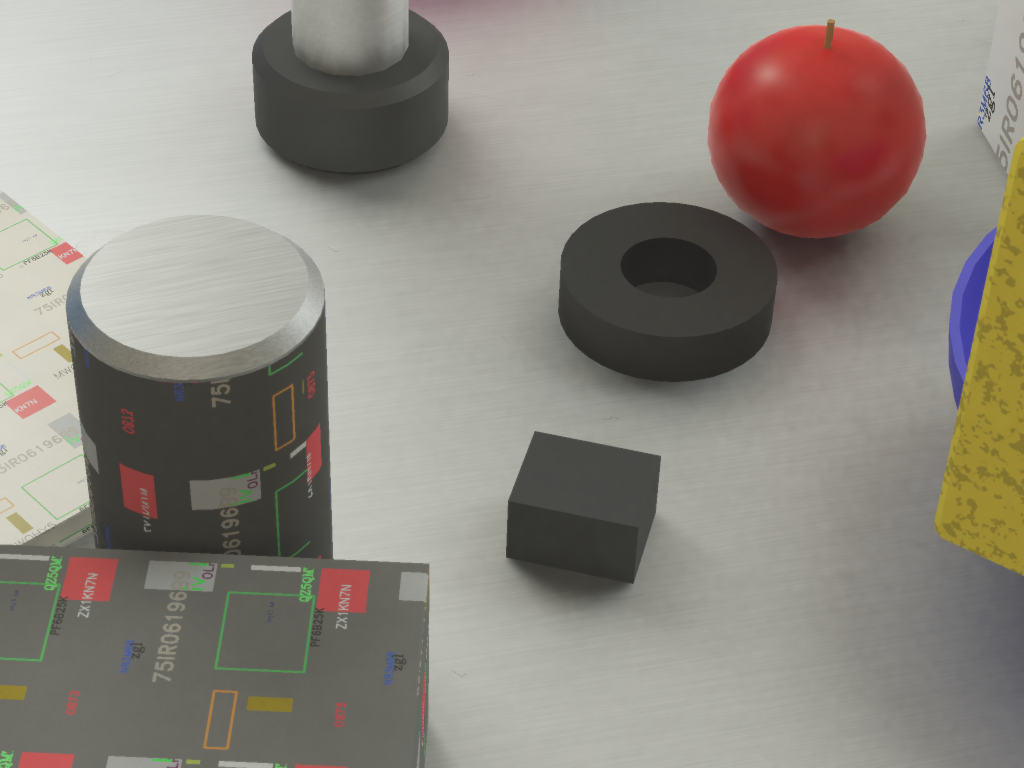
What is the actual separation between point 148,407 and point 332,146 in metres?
0.26

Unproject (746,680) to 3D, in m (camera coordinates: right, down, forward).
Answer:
(0.066, 0.084, 0.670)

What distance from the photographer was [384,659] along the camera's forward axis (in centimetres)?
58.9

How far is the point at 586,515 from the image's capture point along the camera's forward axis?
685mm

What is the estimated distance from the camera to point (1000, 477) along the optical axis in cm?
52.1

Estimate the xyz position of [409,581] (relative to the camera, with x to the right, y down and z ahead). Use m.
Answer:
(-0.026, 0.051, 0.610)

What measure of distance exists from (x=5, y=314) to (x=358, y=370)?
4.56 inches

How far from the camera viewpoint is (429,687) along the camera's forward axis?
66.5cm

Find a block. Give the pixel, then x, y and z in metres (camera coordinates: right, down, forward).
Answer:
[582, 507], at (0.021, 0.036, 0.688)

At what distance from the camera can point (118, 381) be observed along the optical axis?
0.59m

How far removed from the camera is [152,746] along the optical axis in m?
0.57

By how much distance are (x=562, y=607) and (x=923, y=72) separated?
31.9 cm

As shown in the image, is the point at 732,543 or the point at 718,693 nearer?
the point at 718,693

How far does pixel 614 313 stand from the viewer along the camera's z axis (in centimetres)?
76.2

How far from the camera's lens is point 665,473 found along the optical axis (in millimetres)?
734

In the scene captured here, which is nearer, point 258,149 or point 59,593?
point 59,593

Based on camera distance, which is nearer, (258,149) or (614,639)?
(614,639)

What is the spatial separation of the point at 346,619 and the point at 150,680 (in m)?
0.05
